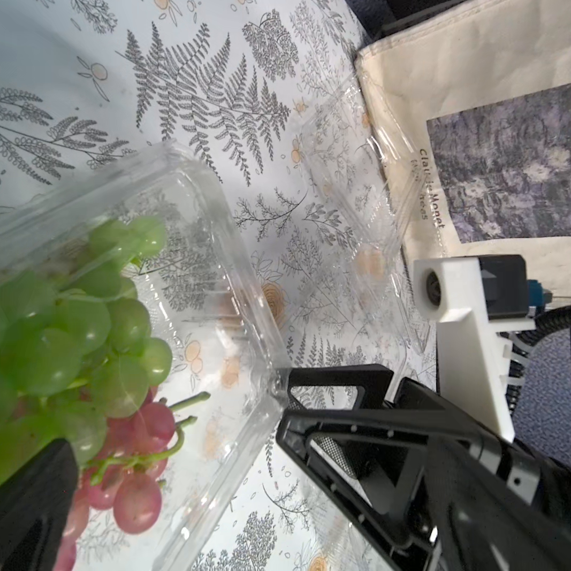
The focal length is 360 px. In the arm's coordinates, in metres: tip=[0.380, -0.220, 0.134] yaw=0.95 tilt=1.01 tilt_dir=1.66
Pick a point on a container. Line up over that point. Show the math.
Container: at (198, 291)
Where the gripper would land: (59, 385)
Gap right in the image ≈ 0.083 m
Gap up in the image ≈ 0.040 m
Image right, in the arm's axes = (cos(yaw), sin(yaw)) = (cos(0.95), sin(0.95)) = (0.582, 0.813)
Image up, in the arm's axes = (-sin(yaw), cos(yaw)) = (-0.813, 0.582)
Move = gap right × image right + gap up × image up = 0.083 × (0.582, 0.813) + 0.040 × (-0.813, 0.582) = (0.016, 0.091) m
Target = tip + move = (0.380, -0.220) + (0.016, 0.091) = (0.396, -0.129) m
Length of the move = √(0.016² + 0.091²) = 0.092 m
Lined up before moving (within 0.02 m)? 0.092 ≥ 0.02, so no
